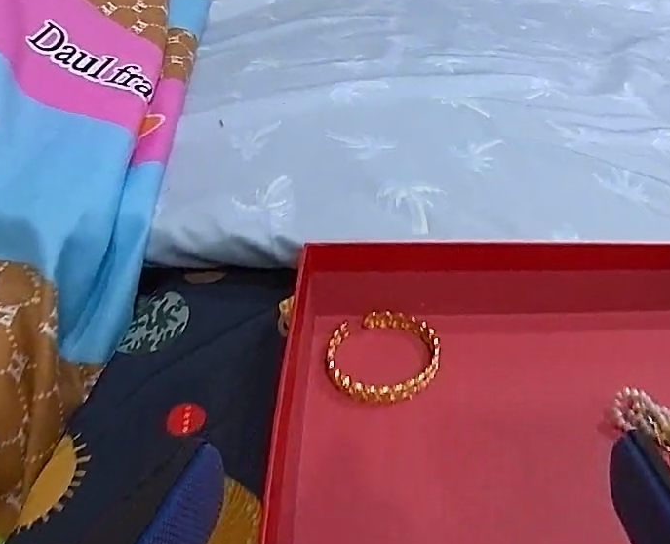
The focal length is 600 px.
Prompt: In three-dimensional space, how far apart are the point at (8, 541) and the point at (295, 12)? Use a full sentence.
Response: The vector from the point at (8, 541) to the point at (295, 12) has a length of 65.9 cm.

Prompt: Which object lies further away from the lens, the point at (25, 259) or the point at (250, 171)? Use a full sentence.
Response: In terms of distance to the camera, between the point at (25, 259) and the point at (250, 171) the larger belongs to the point at (250, 171).

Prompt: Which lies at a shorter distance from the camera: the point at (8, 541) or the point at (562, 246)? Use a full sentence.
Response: Between the point at (8, 541) and the point at (562, 246), the lens is nearest to the point at (8, 541).

